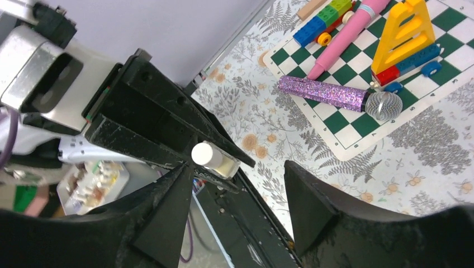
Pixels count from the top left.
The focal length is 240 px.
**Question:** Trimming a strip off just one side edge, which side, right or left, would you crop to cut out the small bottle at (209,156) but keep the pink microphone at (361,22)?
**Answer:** left

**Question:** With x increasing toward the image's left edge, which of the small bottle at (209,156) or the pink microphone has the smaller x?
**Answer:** the pink microphone

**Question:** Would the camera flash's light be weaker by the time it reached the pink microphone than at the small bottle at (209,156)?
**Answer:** yes

